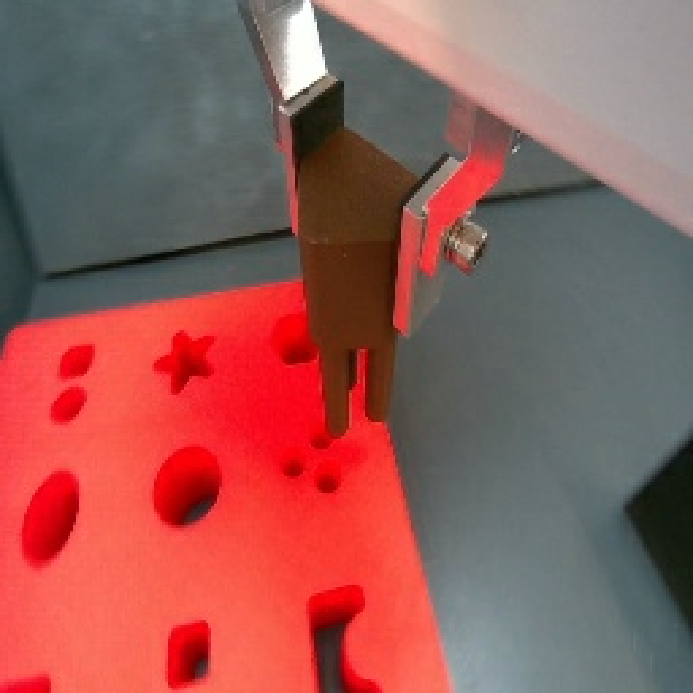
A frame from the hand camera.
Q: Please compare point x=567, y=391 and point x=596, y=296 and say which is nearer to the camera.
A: Point x=567, y=391
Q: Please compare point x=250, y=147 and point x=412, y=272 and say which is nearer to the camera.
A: Point x=412, y=272
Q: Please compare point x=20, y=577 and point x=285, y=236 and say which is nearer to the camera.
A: Point x=20, y=577
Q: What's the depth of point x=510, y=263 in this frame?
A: Approximately 391 mm
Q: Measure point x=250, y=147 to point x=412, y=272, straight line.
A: Approximately 302 mm
